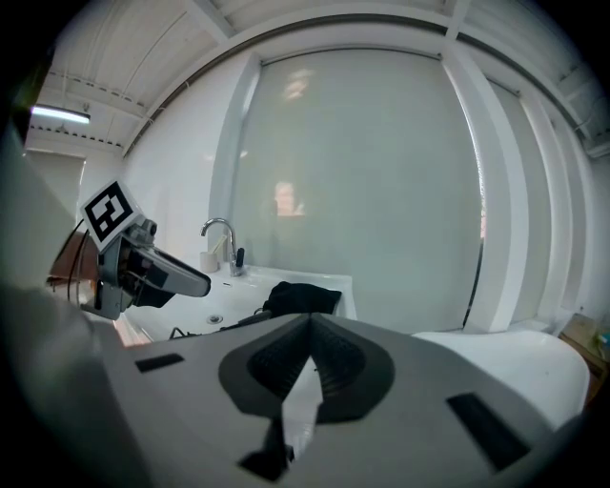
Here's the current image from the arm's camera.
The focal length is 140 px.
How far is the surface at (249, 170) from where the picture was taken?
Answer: 777 millimetres
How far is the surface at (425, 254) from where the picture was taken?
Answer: 588 millimetres
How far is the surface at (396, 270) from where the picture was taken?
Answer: 625 millimetres
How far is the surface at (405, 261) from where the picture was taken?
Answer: 614 millimetres
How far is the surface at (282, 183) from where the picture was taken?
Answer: 732 millimetres
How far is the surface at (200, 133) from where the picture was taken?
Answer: 718 millimetres
